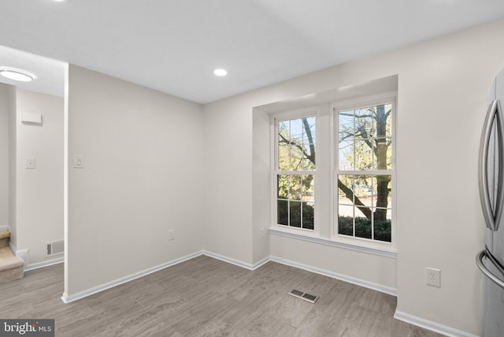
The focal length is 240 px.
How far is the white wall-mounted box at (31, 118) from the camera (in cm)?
307.8
